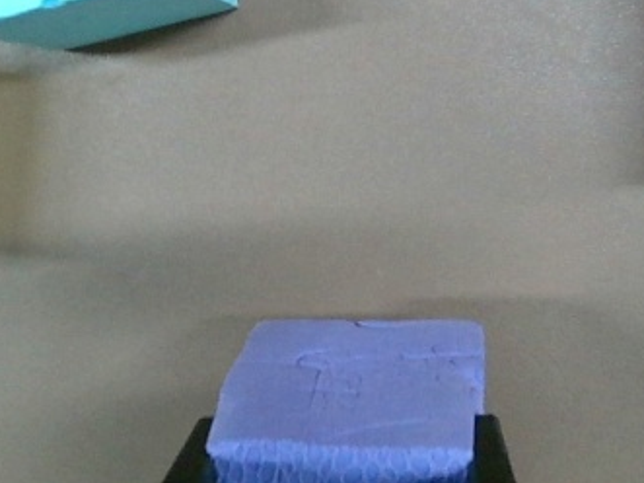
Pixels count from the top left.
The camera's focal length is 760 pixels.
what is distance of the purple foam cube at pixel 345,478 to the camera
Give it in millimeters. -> 137 millimeters
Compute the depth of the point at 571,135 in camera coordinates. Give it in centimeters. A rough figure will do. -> 23 centimeters
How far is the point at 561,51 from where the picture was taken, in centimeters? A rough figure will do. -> 22 centimeters
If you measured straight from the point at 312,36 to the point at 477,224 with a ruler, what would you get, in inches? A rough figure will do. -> 3 inches
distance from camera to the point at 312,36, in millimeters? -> 237 millimeters
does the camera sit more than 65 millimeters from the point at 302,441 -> yes
